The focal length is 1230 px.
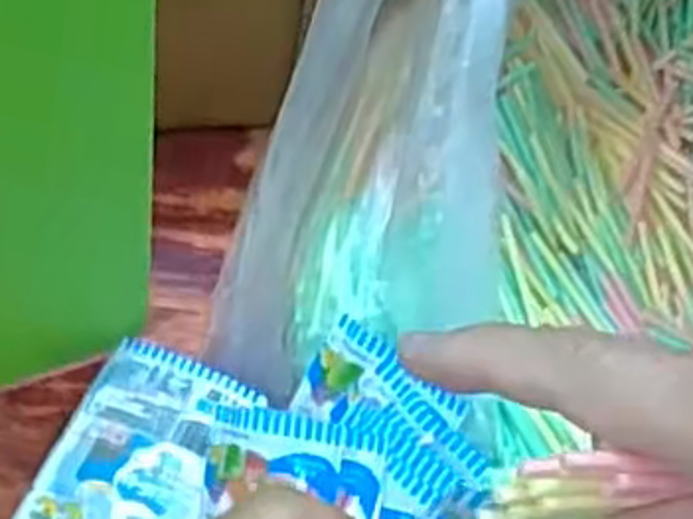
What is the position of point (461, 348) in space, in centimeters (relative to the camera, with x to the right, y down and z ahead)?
(2.5, 1.9, 26.7)

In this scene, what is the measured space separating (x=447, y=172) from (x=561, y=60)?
0.131 metres

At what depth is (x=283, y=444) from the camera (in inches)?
18.34

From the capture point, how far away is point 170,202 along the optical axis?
2.048ft

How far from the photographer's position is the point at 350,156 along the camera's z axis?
503 millimetres

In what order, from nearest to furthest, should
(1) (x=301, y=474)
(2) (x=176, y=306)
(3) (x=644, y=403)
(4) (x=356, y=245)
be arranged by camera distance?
(3) (x=644, y=403), (1) (x=301, y=474), (4) (x=356, y=245), (2) (x=176, y=306)

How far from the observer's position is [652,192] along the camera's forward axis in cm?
54.9

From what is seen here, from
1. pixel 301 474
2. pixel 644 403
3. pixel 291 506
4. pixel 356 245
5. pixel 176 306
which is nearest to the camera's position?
pixel 644 403

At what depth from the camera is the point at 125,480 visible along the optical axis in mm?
499

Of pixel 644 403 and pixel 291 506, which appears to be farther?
pixel 291 506

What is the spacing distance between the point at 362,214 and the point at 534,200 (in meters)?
0.074

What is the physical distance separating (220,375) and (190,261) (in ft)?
0.282

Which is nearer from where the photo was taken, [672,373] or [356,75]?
[672,373]

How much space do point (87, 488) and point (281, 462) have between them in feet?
0.288

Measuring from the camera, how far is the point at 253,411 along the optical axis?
52.8cm

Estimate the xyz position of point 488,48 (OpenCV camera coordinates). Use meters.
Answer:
(0.052, -0.078, 0.460)

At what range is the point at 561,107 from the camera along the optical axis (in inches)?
21.63

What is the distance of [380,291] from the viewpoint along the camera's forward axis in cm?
49.6

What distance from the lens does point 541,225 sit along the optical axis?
0.519 metres

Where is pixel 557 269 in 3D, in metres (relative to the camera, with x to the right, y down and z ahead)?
(0.088, 0.004, 0.518)

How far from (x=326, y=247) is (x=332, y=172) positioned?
1.27 inches
